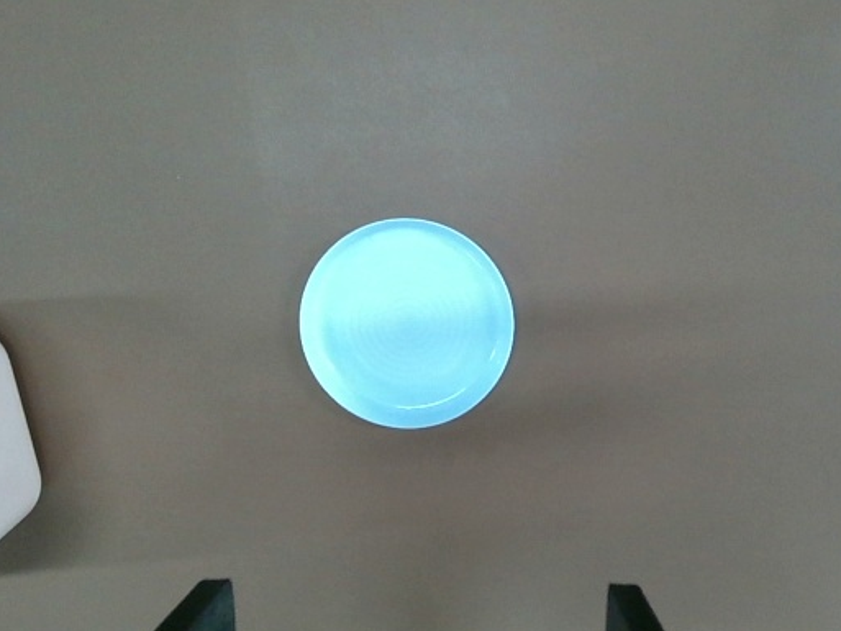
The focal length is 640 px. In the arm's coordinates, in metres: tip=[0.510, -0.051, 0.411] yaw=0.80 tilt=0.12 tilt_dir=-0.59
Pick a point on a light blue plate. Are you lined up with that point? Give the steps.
Light blue plate: at (405, 323)
Spot straight below the gripper: (442, 330)
Error right in the image ≈ -0.032 m
Error up in the image ≈ 0.006 m
Image right, in the arm's axes = (cos(yaw), sin(yaw)) = (cos(0.80), sin(0.80)) = (0.697, 0.717)
Image up, in the arm's axes = (-sin(yaw), cos(yaw)) = (-0.717, 0.697)
Move = error right × image right + error up × image up = -0.032 × (0.697, 0.717) + 0.006 × (-0.717, 0.697) = (-0.027, -0.019) m
New position = tip + move = (0.510, -0.051) + (-0.027, -0.019) = (0.483, -0.070) m
Length of the move = √((-0.027)² + (-0.019)²) = 0.033 m
Lined up (within 0.02 m)? 0.033 ≥ 0.02, so no
